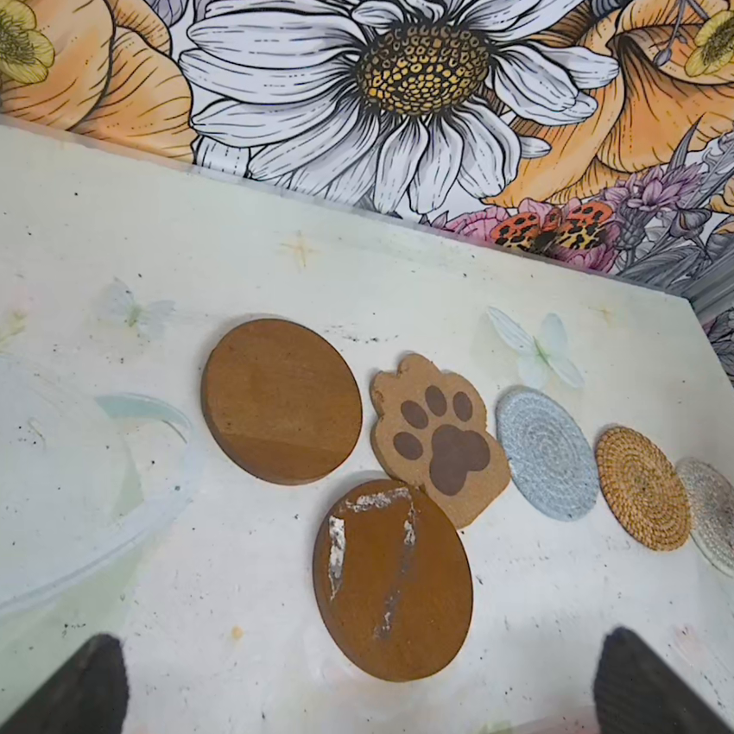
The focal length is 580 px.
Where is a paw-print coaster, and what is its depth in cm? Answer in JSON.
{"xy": [434, 448], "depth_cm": 43.1}
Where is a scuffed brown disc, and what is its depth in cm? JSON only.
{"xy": [279, 387], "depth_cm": 38.3}
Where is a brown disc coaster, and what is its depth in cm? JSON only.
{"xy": [642, 488], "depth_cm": 52.6}
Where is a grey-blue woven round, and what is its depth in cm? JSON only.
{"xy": [550, 455], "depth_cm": 48.8}
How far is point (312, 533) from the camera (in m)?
0.355
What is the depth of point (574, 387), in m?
0.560
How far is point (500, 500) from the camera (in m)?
0.442
